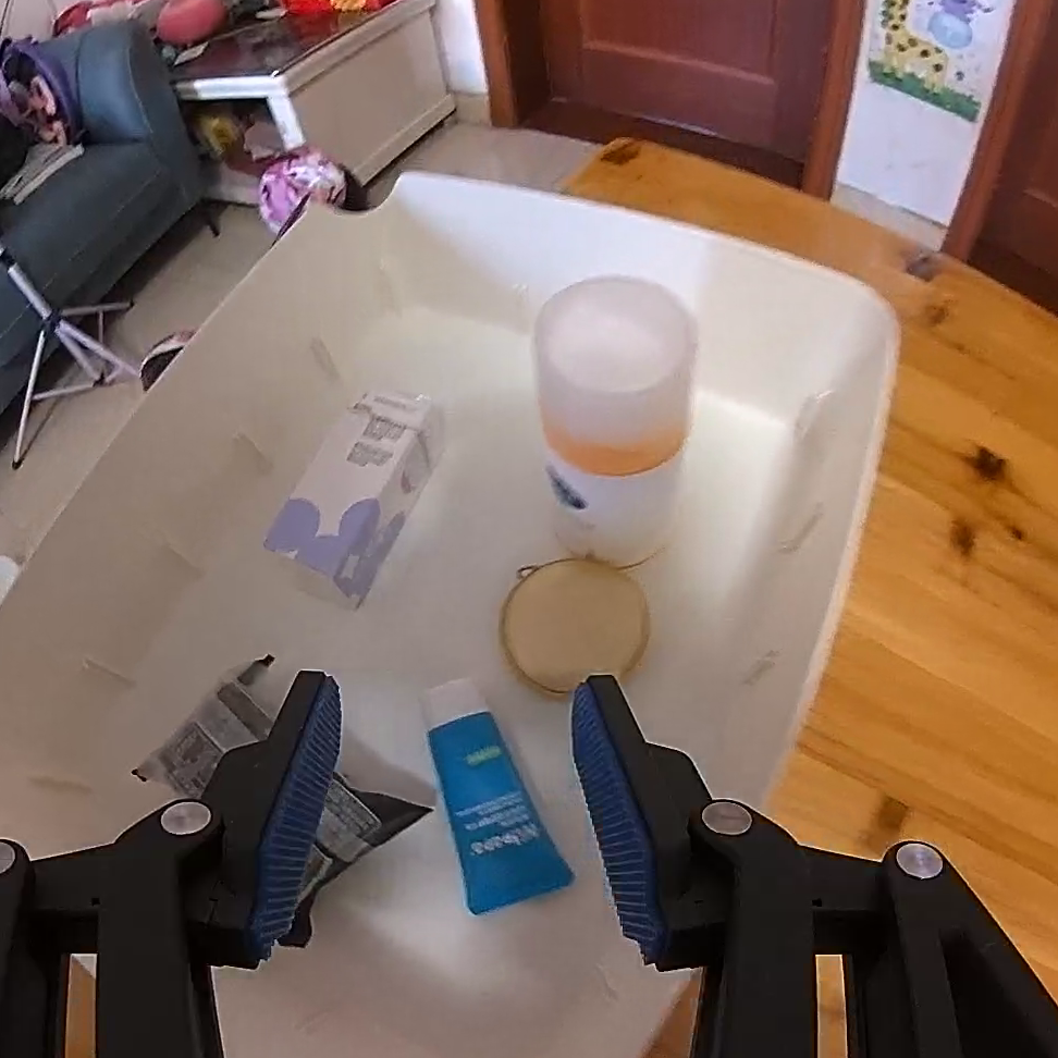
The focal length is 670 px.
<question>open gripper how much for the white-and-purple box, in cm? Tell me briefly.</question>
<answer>About 4.6 cm.</answer>
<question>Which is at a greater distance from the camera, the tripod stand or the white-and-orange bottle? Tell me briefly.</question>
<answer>Farther: the tripod stand</answer>
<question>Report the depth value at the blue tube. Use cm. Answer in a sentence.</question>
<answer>It's about 20.6 cm away.</answer>
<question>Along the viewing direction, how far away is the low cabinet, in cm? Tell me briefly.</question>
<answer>Around 119.2 cm.</answer>
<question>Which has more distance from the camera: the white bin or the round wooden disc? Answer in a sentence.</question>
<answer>The round wooden disc is the farther one.</answer>
